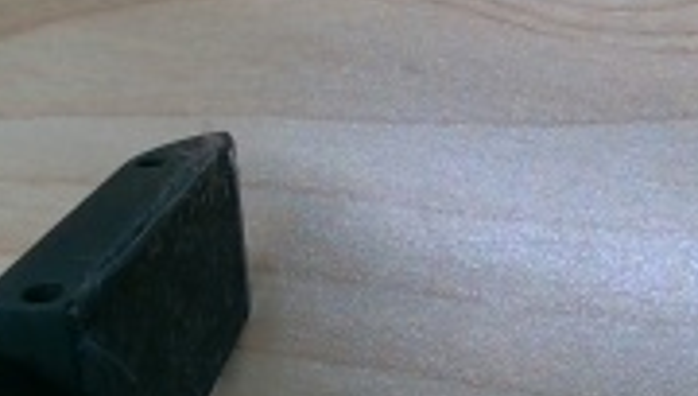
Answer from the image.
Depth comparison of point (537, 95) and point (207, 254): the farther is point (537, 95).
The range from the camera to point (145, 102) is 16.2 cm.
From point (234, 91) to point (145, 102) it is 1.6 cm.
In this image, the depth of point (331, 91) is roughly 15.8 cm.
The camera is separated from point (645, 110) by 14.7 cm.
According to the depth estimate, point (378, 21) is 16.2 cm from the camera.
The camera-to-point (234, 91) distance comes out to 16.0 cm.
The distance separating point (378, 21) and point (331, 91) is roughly 1.7 cm.
